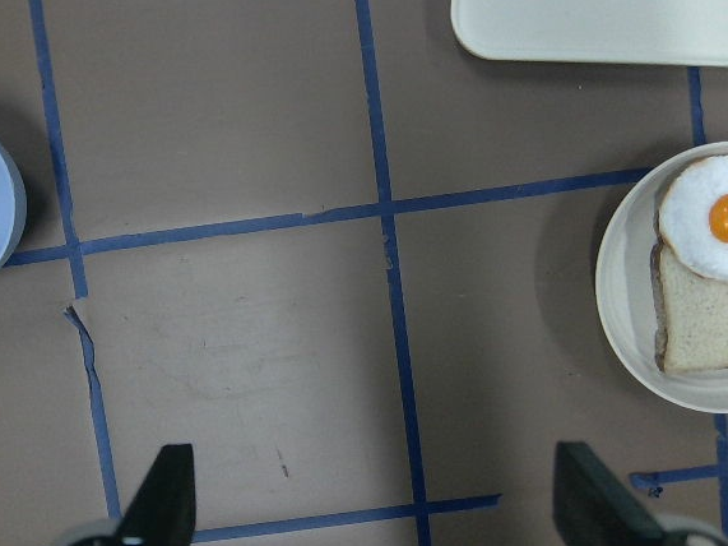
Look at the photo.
If the gripper moves right in the camera's view, relative to the bread at (690,300) is it heading toward it or away from it? Toward it
Swinging the camera left or right would put the plate at (624,294) closer to the centre of view. Which is it? Right
